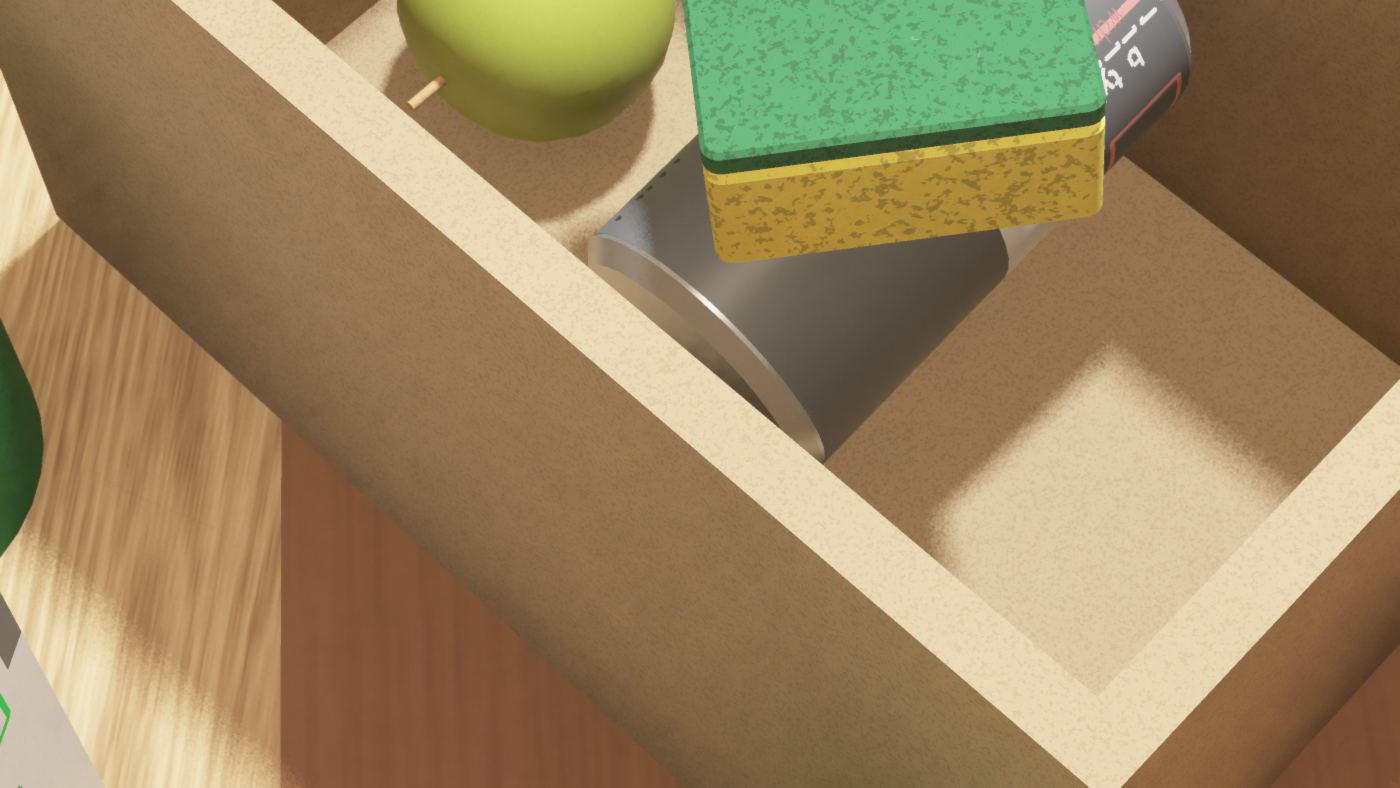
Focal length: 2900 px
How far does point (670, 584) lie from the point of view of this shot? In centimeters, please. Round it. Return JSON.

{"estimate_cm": 54}

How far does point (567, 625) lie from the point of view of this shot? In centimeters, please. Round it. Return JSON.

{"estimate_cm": 61}

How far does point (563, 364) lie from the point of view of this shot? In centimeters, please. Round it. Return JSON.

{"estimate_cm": 50}

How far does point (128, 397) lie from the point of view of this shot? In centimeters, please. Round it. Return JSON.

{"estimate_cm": 67}

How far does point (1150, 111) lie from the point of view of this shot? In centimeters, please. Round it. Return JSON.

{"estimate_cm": 60}

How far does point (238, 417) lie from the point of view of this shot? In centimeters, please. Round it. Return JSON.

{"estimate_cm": 67}

